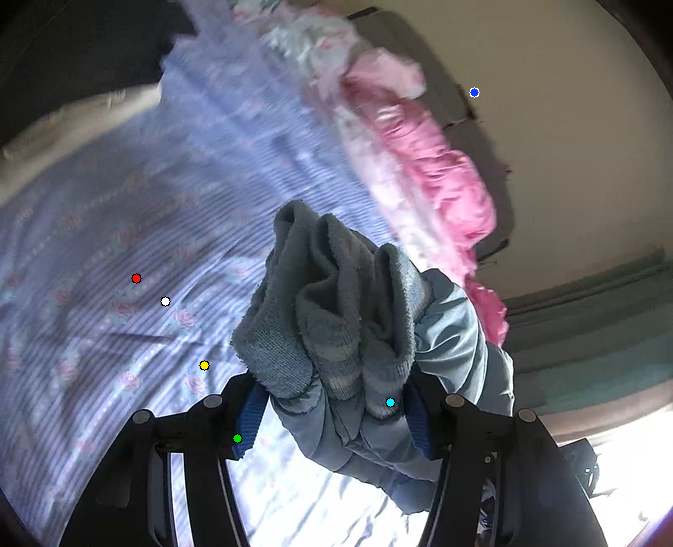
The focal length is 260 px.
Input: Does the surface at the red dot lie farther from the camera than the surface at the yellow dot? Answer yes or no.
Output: No.
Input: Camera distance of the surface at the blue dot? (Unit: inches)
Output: About 46.0in.
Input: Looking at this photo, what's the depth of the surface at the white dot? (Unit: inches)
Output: About 8.1in.
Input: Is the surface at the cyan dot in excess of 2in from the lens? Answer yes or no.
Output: Yes.
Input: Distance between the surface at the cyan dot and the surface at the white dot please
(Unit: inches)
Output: About 8.5in.
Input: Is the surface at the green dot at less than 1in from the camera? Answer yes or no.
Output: No.
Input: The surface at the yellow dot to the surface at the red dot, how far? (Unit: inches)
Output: About 4.2in.
